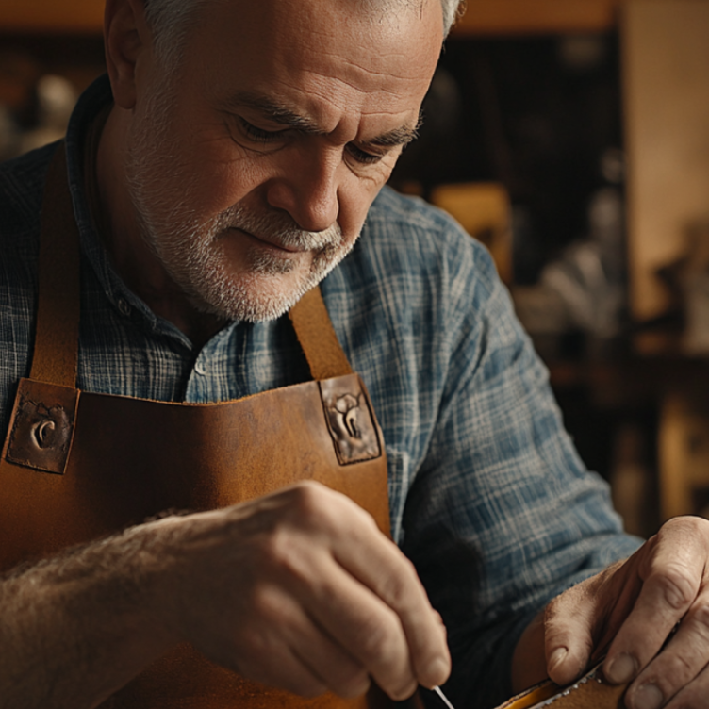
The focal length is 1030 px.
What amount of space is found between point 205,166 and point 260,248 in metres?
0.12

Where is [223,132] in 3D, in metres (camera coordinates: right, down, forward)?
(-0.15, -0.25, 1.16)

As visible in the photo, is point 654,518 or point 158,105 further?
point 654,518

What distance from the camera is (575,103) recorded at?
2871 millimetres

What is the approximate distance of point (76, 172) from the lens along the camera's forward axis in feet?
4.41

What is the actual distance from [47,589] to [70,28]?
6.59ft

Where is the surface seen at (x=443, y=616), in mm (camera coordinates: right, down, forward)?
(125, 367, 1451)

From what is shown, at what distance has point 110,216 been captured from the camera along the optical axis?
4.51 ft

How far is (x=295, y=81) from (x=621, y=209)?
1.80 m

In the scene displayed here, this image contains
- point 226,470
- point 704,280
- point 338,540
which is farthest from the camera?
point 704,280

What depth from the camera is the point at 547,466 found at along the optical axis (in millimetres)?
1482

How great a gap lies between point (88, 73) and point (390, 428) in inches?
74.2

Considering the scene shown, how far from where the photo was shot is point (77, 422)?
1223 millimetres

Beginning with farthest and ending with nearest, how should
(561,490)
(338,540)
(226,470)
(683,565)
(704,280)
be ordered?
1. (704,280)
2. (561,490)
3. (226,470)
4. (683,565)
5. (338,540)

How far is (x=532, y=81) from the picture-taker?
290cm

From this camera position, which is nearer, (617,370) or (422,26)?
(422,26)

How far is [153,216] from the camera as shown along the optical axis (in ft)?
4.08

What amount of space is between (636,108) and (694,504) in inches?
41.2

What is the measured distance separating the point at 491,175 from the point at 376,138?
1766 mm

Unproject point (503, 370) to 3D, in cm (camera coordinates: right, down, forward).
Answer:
(22, 2, 153)

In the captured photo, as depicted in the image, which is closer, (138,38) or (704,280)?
(138,38)

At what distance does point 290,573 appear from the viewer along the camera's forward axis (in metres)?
0.78

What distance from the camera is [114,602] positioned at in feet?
2.85
